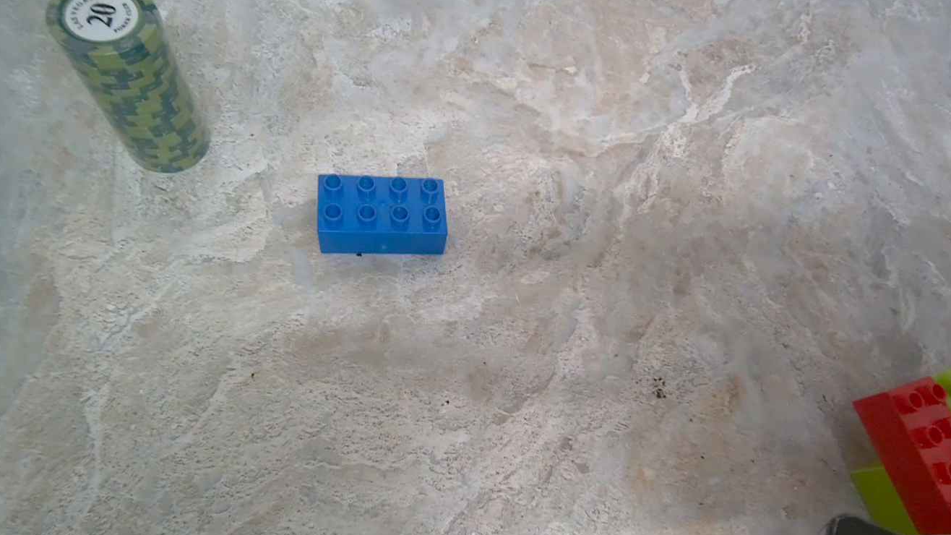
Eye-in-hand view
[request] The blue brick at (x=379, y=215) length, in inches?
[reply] 2.4
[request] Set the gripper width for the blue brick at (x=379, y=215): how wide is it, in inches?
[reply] 1.4
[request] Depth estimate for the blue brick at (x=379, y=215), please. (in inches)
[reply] 9.2
